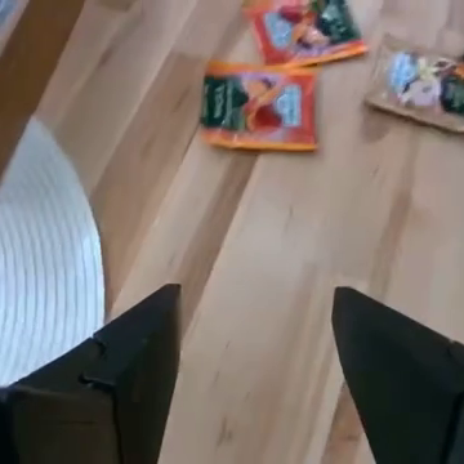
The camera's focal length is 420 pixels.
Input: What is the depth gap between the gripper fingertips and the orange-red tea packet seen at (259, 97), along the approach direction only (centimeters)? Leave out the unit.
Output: 19.5
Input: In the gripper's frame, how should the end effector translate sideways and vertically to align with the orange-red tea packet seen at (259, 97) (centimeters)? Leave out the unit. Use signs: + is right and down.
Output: +1.1, -4.7
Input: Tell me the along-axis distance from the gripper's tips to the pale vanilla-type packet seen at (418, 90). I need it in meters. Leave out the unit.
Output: 0.199
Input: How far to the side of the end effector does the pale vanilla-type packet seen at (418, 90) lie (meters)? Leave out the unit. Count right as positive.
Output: +0.117
